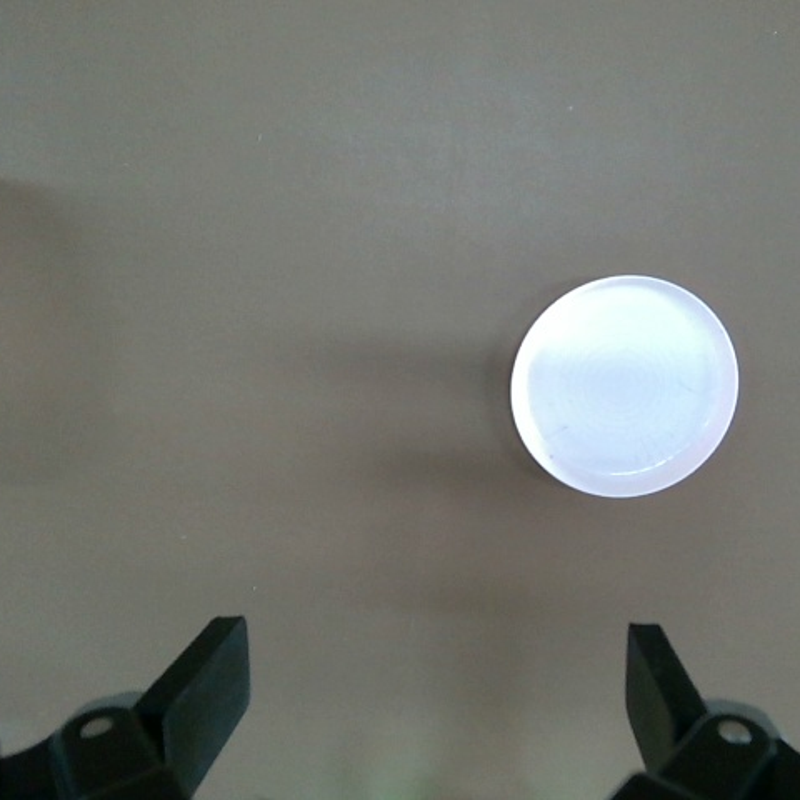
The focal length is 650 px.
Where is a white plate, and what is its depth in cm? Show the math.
Pixel: (624, 375)
Edges: (510, 386), (737, 386)
Size in pixels = 737 − 510 = 227 px
Actual size ≈ 18.6 cm
Distance from the camera = focal length × actual size ÷ size in pixels = 650 × 18.6 ÷ 227 = 53.3 cm
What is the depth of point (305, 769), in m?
0.621
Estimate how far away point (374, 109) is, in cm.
49.6
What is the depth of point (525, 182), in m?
0.507
